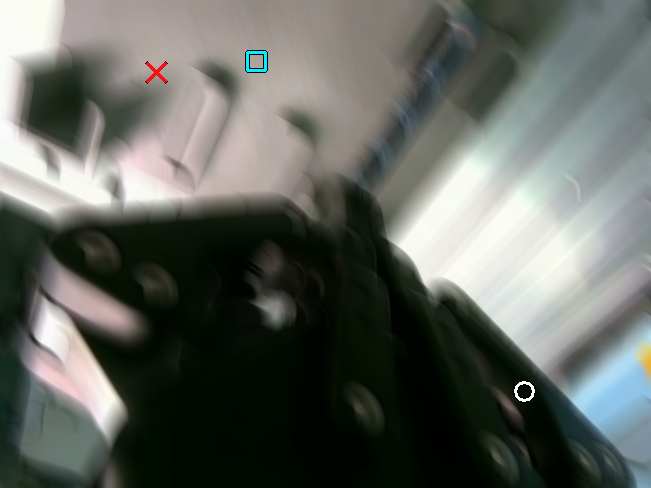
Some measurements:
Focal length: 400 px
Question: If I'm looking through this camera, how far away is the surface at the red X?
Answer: Around 20.1 centimetres.

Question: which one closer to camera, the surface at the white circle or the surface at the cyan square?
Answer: It's the surface at the white circle.

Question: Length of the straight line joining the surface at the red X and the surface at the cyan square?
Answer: Straight line: 5.1 centimetres.

